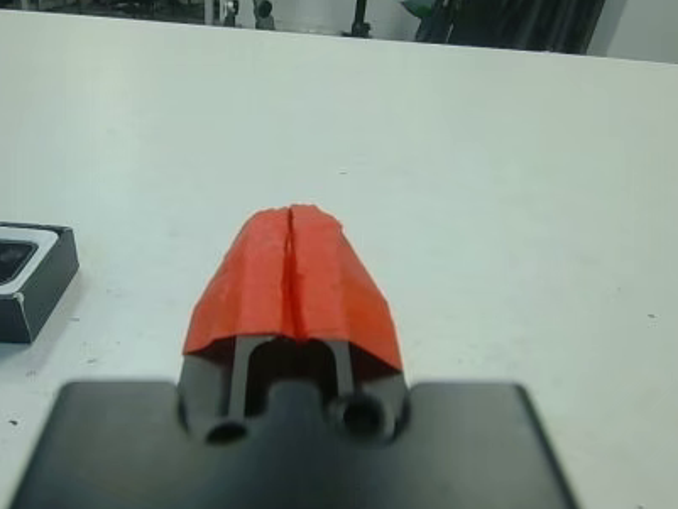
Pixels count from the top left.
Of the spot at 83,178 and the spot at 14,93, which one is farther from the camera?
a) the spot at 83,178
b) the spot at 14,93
b)
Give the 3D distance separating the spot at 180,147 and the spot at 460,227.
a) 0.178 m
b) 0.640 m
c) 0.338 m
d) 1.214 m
a)
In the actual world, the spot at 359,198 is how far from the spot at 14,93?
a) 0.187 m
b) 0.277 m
b)
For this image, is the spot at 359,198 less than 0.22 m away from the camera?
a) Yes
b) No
b)
